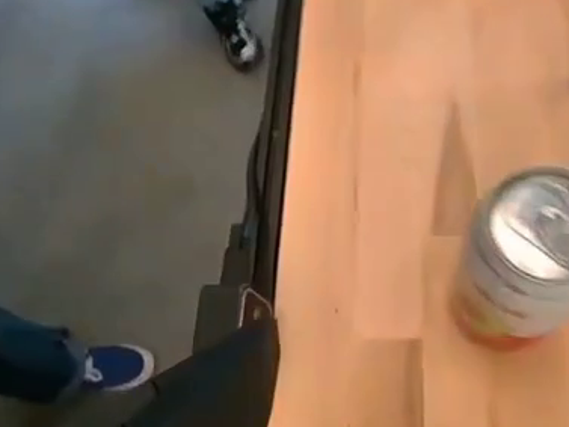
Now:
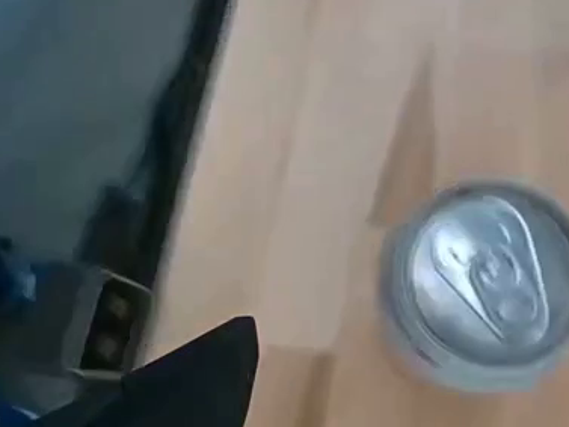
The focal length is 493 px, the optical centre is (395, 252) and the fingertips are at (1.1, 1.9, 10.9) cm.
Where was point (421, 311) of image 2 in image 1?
[508, 258]
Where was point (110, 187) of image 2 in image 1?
[235, 225]
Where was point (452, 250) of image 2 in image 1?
[519, 216]
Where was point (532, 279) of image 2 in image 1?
out of view
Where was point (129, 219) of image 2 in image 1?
[249, 252]
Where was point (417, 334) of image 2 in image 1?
[507, 274]
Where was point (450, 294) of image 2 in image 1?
[526, 244]
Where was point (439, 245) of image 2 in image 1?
[510, 215]
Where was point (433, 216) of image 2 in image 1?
[500, 197]
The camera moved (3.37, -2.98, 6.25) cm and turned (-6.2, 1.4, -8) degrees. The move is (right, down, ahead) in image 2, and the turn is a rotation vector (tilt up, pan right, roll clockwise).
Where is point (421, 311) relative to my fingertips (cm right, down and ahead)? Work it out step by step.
Same point in image 1: (508, 258)
Lens distortion: small
With the camera's turn undone = (508, 258) rotated by (6.2, -1.4, 8) degrees = (498, 220)
Shift in y = 220 − 311 = -91 px
Pixels from centre = 220 − 252 = -32 px
Depth = (focal length × move down − pixels from centre × move ahead) ÷ shift = (493 × (-2.98) − (-32) × 6.25) ÷ (-91) = (-1469.14 − (-200)) ÷ (-91) = -1269.14 ÷ (-91) = 13.9 cm
Right of the camera = (x − centre x) × depth ÷ focal length = (421 − 395) × 13.9 ÷ 493 = 0.7 cm
Down from the camera = (y − centre y) × depth ÷ focal length = (311 − 252) × 13.9 ÷ 493 = 1.7 cm
From the fingertips = (right, down, depth) − fingertips = (0.7, 1.7, 13.9) − (1.1, 1.9, 10.9) = (-0.4, -0.2, 3.0) cm
If I closed now, would that point be between the fingertips? no
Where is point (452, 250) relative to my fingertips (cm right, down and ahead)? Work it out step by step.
Same point in image 1: (519, 216)
Lens distortion: small
With the camera's turn undone = (519, 216) rotated by (6.2, -1.4, 8) degrees = (515, 179)
Shift in y = 179 − 250 = -71 px
Pixels from centre = 179 − 252 = -73 px
Depth = (focal length × move down − pixels from centre × move ahead) ÷ shift = (493 × (-2.98) − (-73) × 6.25) ÷ (-71) = (-1469.14 − (-456.25)) ÷ (-71) = -1012.89 ÷ (-71) = 14.3 cm
Right of the camera = (x − centre x) × depth ÷ focal length = (452 − 395) × 14.3 ÷ 493 = 1.7 cm
Down from the camera = (y − centre y) × depth ÷ focal length = (250 − 252) × 14.3 ÷ 493 = -0.1 cm
From the fingertips = (right, down, depth) − fingertips = (1.7, -0.1, 14.3) − (1.1, 1.9, 10.9) = (0.6, -2.0, 3.4) cm
If I closed now, would that point be between the fingertips? no
